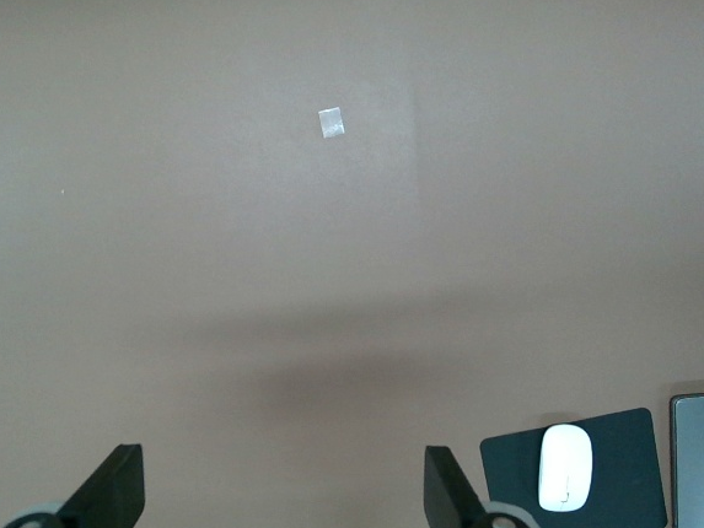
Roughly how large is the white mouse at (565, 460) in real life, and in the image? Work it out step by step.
Physical span ≈ 10.6 cm
Edges: (562, 510), (568, 425)
Span in the image = √((568 − 562)² + (510 − 425)²) = 85 px
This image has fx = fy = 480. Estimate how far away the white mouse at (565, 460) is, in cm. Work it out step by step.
Distance = focal length × physical span ÷ span in the image = 480 × 10.6 ÷ 85 = 59.9 cm
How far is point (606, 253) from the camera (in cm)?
53.9
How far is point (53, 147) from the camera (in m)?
0.553
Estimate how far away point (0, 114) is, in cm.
55.0
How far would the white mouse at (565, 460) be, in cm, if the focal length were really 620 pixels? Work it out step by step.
Distance = focal length × physical span ÷ span in the image = 620 × 10.6 ÷ 85 = 77.3 cm
